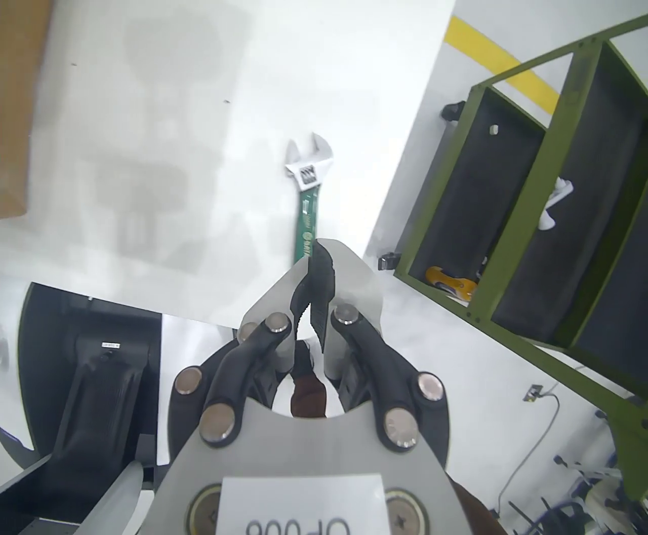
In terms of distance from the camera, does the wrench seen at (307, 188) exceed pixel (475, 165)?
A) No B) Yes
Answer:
A)
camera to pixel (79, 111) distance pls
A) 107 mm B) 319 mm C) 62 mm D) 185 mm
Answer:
D)
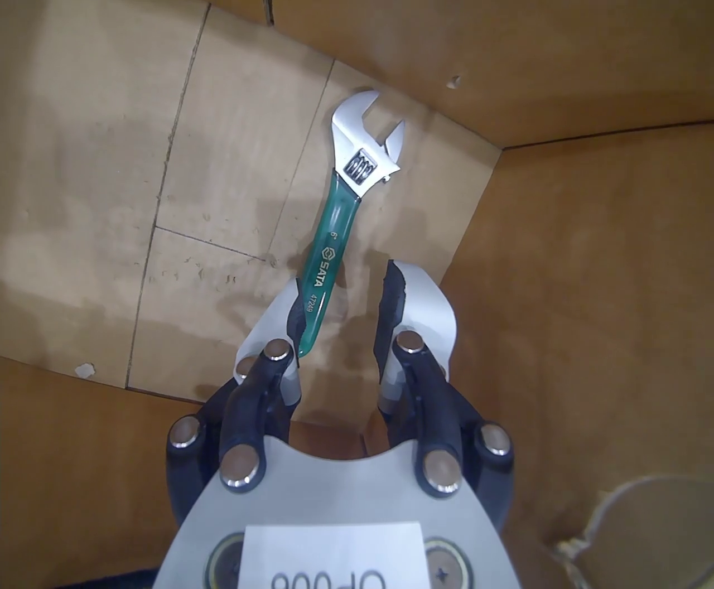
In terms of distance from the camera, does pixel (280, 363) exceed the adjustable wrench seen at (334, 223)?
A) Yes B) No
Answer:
B)
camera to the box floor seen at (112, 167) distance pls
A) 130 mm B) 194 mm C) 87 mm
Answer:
A)
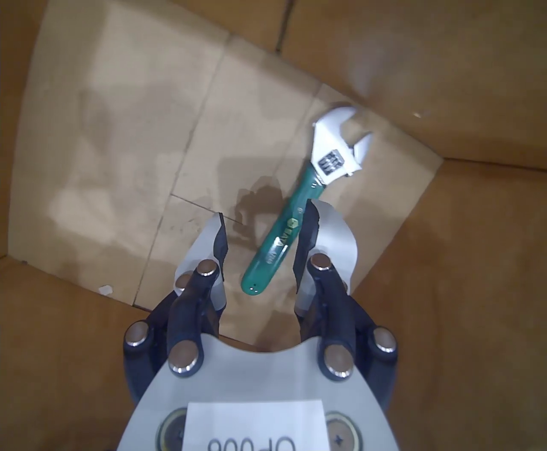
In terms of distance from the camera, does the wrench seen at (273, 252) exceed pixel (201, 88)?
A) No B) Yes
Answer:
B)
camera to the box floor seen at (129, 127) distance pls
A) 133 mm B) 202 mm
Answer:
A)
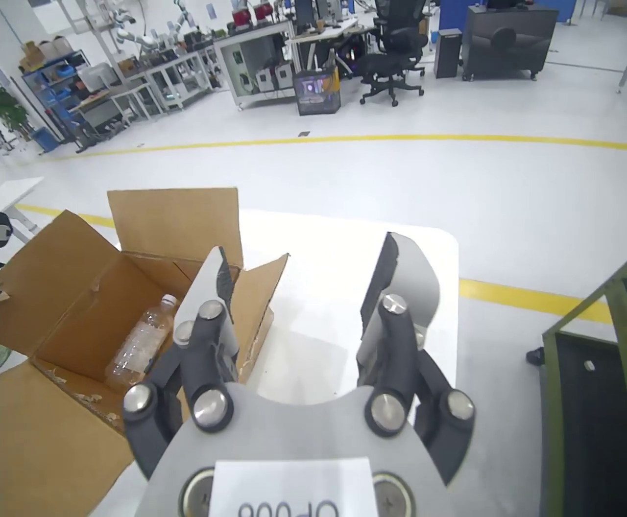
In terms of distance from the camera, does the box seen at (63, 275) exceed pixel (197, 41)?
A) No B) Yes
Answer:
A)
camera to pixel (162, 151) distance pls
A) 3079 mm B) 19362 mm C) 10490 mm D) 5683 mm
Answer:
A)
